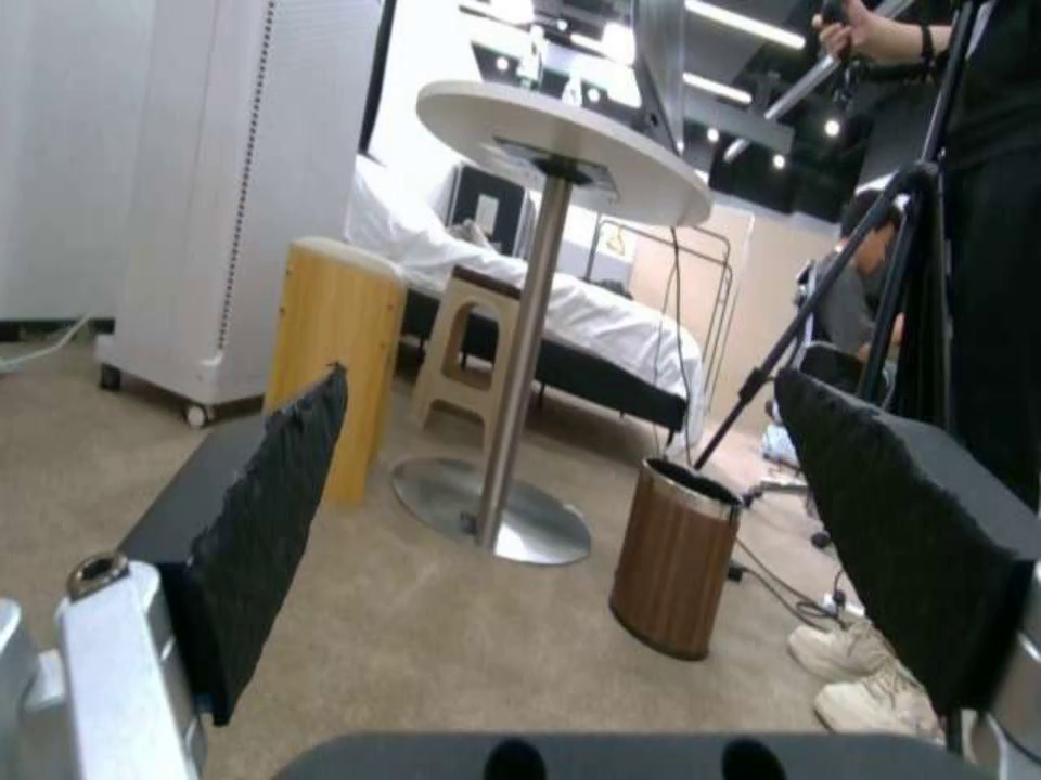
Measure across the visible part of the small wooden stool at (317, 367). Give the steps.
Real size ≈ 22.8 cm
Opposite edges: (273, 360), (392, 380)
Size in the image = sqrt((392 - 273)^2 + (380 - 360)^2) = 121 px
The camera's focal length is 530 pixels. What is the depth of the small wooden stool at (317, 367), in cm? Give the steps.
Depth = focal length * real size / size in the image = 530 * 22.8 / 121 = 99.9 cm
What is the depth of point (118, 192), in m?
1.429
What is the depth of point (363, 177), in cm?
218.5
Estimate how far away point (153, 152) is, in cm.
103.4
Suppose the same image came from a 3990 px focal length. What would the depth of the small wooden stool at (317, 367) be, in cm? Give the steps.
Depth = focal length * real size / size in the image = 3990 * 22.8 / 121 = 751.8 cm
